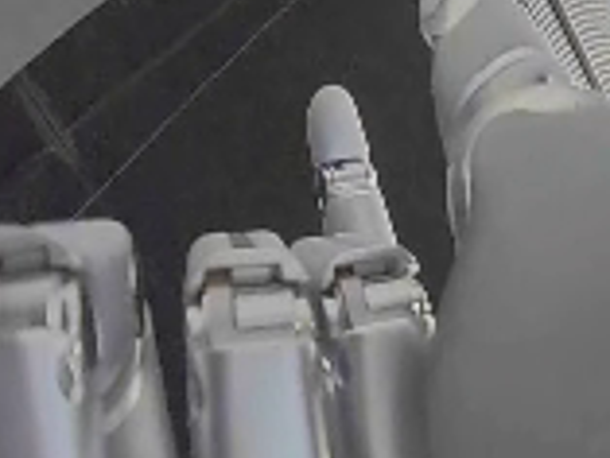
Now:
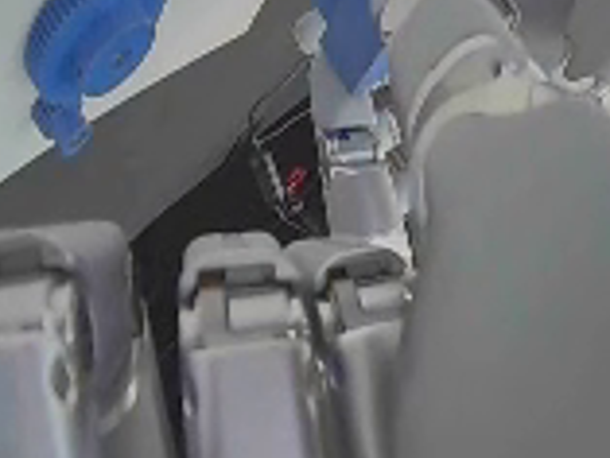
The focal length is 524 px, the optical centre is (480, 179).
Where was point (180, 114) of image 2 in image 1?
out of view
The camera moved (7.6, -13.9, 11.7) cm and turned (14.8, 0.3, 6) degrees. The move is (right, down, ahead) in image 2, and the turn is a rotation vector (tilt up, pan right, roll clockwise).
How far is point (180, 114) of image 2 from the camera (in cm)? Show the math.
In image 1: out of view, so can't triangulate
Estimated depth ≈ 35.9 cm
